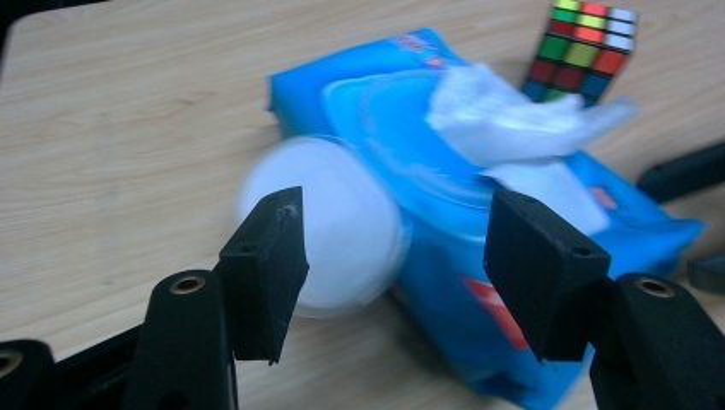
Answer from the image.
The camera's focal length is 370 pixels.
### Find the distance between the spot at pixel column 72, row 204 and the camera. Answer in millimetres. A rough figure will do. Digits only.
235

### Between the spot at pixel column 260, row 390 and the white wipe @ column 513, row 120, what's the distance? Answer in millimetres. A rough figure will do. Digits only.
168

### What's the depth of the spot at pixel column 260, row 390 in this frame? Answer in millimetres. A rough figure will do. Digits only.
172

### Tell me how far into the scene the spot at pixel column 613, row 378 sits, measured from the camera. Answer in millimetres. A rough figure will do. Digits only.
64

### What distance is the white wipe @ column 513, row 120 from the camera at? Answer in millimetres. A rough figure will do. Digits only.
161

